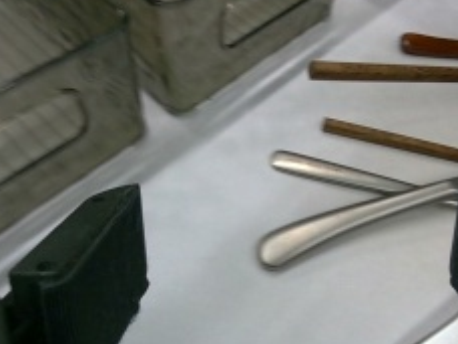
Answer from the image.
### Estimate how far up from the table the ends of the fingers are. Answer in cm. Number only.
10.1

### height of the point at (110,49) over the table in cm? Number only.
6.8

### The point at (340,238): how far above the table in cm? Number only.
0.0

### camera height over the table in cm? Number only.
19.9

